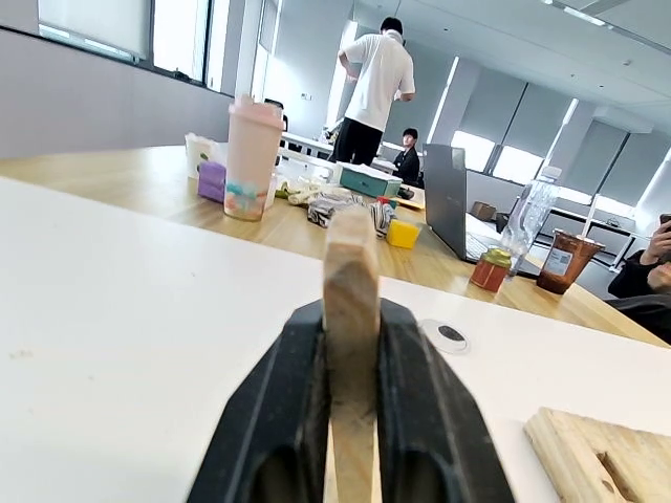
Q1. does the point at (567, 449) sit closer to the lens than the point at (363, 230) does
Options: Yes | No
A1. No

Q2. Give the 3D distance separating the point at (352, 425) and the point at (169, 231).
Options: 38.4 centimetres | 19.2 centimetres
A2. 38.4 centimetres

Q3. Between the point at (567, 449) and the point at (218, 218), what's the distance?
Options: 121.7 centimetres | 77.7 centimetres | 190.6 centimetres | 49.6 centimetres
A3. 49.6 centimetres

Q4. How far off is the point at (354, 332) from the point at (27, 368)?
Options: 22.1 centimetres | 123.3 centimetres | 69.5 centimetres | 39.2 centimetres
A4. 22.1 centimetres

Q5. Let me know the depth of the point at (27, 368).
Options: 18.2 centimetres | 9.8 centimetres
A5. 18.2 centimetres

Q6. How do the point at (218, 218) and the point at (169, 231) compare, which is closer to the camera?
Options: the point at (218, 218) | the point at (169, 231)
A6. the point at (169, 231)

